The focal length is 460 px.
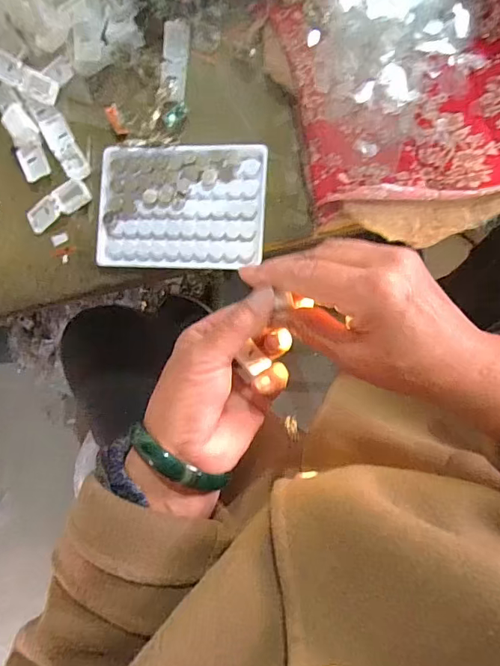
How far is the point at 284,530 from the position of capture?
22.5 centimetres

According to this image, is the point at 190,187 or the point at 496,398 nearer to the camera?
the point at 496,398

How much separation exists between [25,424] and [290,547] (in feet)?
3.807

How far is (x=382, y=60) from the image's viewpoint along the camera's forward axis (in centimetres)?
31.7

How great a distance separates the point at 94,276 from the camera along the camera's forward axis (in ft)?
1.181

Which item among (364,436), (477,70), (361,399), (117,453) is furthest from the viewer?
(361,399)

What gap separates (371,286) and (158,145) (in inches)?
8.42

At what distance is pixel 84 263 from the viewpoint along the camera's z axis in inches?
14.32

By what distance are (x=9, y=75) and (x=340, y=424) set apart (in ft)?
1.251

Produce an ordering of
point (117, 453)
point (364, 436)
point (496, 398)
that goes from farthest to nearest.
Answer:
1. point (364, 436)
2. point (117, 453)
3. point (496, 398)

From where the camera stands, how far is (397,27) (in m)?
0.314

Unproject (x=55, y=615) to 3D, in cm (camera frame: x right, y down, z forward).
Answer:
(-11.1, 16.0, 25.8)

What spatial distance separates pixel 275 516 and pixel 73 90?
35.6 centimetres

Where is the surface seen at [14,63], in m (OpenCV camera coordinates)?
(-0.178, -0.204, 0.344)

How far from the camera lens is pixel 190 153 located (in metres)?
0.342

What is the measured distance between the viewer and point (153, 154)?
0.347 meters

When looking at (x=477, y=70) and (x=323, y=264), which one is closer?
(x=323, y=264)

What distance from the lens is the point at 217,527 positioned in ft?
0.896

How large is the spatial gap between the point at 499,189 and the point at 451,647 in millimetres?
268

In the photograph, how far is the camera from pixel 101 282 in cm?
35.9

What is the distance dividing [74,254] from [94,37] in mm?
164

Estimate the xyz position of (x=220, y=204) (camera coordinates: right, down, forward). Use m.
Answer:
(-0.022, -0.098, 0.346)

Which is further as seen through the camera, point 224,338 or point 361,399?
point 361,399
